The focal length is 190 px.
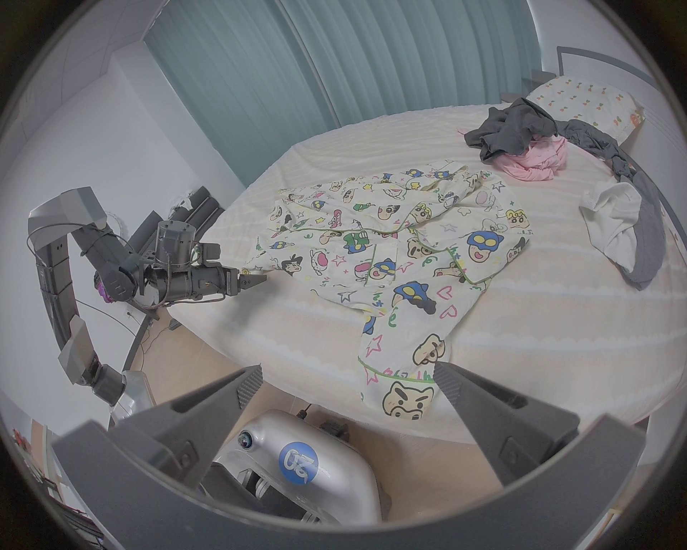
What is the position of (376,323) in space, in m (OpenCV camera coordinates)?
(0.038, 0.056, 0.210)

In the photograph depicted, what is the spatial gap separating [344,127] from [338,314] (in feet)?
4.449

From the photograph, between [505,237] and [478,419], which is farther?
[505,237]

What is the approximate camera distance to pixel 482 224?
25.4 centimetres

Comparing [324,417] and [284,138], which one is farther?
[284,138]

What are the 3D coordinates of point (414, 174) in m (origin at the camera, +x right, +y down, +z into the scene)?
(0.164, -0.233, 0.380)

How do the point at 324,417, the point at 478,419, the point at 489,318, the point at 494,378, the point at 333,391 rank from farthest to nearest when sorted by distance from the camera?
1. the point at 324,417
2. the point at 333,391
3. the point at 489,318
4. the point at 494,378
5. the point at 478,419

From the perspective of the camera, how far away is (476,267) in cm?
21.1

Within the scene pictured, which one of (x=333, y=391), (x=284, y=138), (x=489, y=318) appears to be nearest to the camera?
(x=489, y=318)

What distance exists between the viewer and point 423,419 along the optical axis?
0.167m

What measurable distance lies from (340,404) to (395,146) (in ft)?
2.457

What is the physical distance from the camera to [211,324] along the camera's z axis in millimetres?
378

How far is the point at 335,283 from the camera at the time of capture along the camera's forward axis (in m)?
0.290

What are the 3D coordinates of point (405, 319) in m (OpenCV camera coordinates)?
(0.066, 0.047, 0.188)

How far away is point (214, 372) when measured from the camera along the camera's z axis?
0.836 meters

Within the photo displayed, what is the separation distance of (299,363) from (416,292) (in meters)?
0.190

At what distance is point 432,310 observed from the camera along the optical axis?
0.191 m

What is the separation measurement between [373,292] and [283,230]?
0.325 meters

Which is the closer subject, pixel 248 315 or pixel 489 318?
pixel 489 318

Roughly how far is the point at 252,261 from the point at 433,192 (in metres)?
0.422

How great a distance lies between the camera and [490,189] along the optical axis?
254 millimetres

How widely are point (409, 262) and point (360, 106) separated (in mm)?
1619

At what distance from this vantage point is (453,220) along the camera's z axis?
0.283 m
